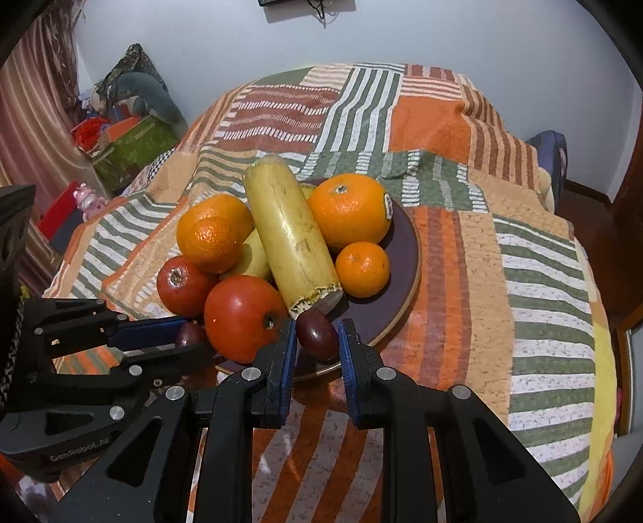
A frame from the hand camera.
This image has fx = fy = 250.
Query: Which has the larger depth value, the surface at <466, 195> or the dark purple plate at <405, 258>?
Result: The surface at <466, 195> is farther.
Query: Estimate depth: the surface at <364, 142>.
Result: It's about 300mm away.
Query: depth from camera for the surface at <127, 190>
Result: Its depth is about 830mm.
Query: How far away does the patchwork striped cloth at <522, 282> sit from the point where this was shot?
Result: Close to 142mm.
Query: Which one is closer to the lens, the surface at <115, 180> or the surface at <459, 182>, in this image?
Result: Pretty sure it's the surface at <459, 182>.
